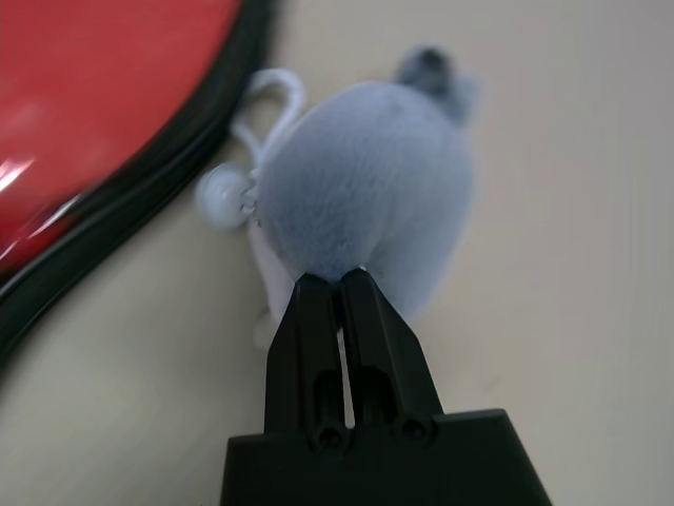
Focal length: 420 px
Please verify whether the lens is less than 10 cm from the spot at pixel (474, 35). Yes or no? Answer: No.
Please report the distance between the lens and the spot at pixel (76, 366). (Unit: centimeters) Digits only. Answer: 15.2
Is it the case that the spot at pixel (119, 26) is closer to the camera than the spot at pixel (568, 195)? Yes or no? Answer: Yes.
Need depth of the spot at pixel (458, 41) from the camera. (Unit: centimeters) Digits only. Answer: 19.3
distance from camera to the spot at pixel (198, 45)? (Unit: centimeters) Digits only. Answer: 15.2
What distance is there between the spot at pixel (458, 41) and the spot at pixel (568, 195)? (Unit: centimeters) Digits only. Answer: 10.7
